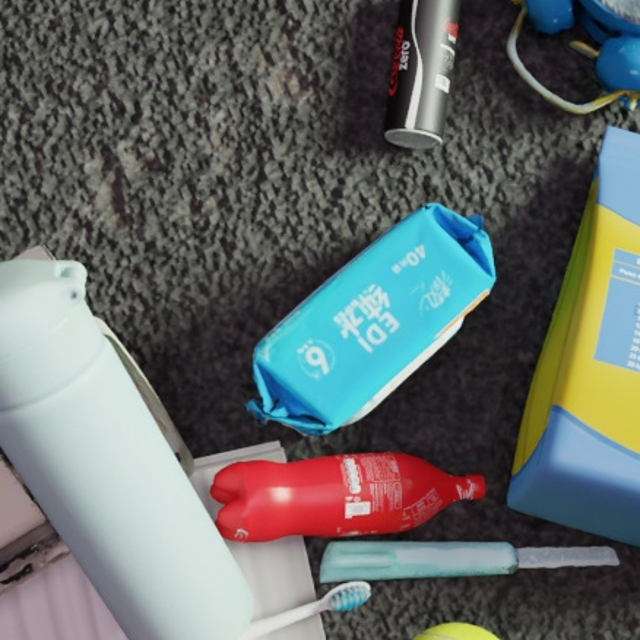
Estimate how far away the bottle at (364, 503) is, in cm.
68.6
